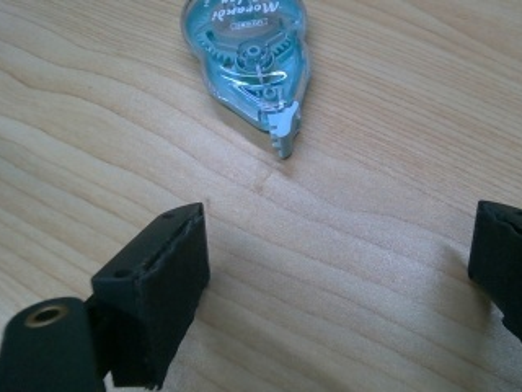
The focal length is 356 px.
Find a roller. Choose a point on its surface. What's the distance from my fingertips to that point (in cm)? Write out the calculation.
Where the fingertips would meet: pixel (335, 216), depth: about 11.2 cm
Roller: pixel (248, 49), depth: about 13.1 cm
Ahead = object depth - fingertip depth = 13.1 - 11.2 = 1.9 cm
Right of the fingertips: about -3.1 cm
Down from the fingertips: about -6.1 cm
Distance = sqrt(ahead^2 + right^2 + down^2) = sqrt(1.9^2 + (-3.1)^2 + (-6.1)^2) = 7.1 cm
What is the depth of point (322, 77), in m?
0.143
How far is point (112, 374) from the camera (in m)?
0.062
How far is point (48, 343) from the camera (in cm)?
4.9
